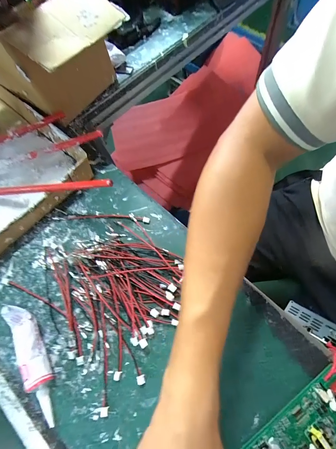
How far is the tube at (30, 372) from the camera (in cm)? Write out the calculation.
Opposite edges: (15, 306), (53, 427)
Actual size ~ 13.9 cm
Size in the image = sqrt((53 - 15)**2 + (427 - 306)**2) = 127 px
Focal length ~ 240 px
Distance from the camera = focal length * actual size / size in the image = 240 * 13.9 / 127 = 26.3 cm
